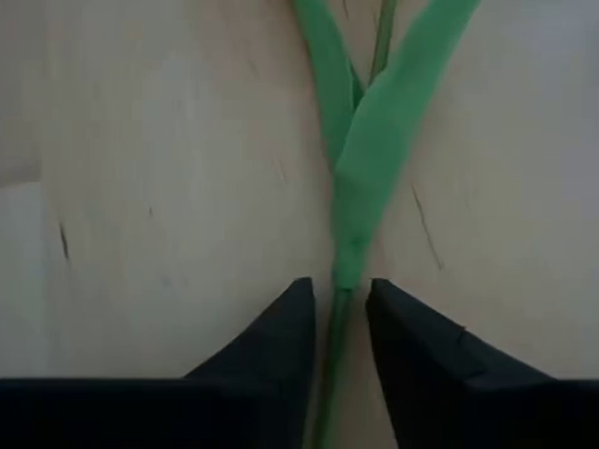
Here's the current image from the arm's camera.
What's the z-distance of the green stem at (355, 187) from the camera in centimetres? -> 10.8 cm.
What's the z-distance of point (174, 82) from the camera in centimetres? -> 12.2 cm.
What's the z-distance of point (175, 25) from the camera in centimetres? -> 12.8 cm.
